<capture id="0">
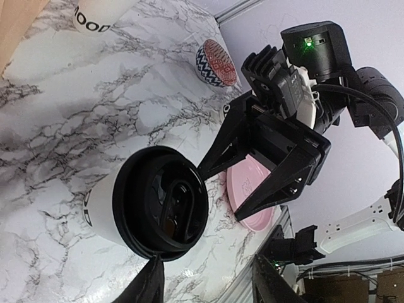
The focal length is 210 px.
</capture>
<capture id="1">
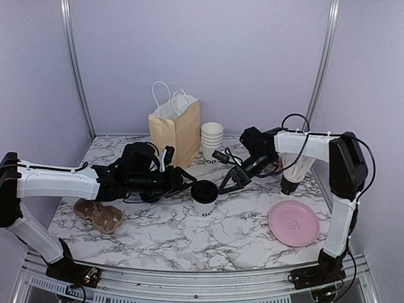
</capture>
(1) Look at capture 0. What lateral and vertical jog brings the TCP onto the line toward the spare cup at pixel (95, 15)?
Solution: Left by 147 millimeters / up by 166 millimeters
